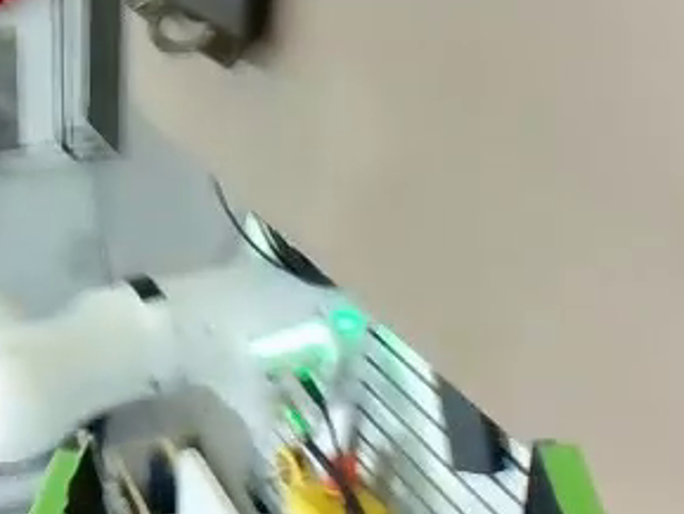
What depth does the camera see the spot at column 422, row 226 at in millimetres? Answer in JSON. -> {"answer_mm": 482}
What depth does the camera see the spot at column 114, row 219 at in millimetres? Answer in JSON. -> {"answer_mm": 4160}
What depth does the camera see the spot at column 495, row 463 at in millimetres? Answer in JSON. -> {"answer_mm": 684}
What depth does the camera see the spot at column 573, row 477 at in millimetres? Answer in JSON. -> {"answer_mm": 129}
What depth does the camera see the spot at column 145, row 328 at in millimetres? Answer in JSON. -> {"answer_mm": 815}
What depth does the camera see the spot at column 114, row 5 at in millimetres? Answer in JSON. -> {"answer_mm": 3775}
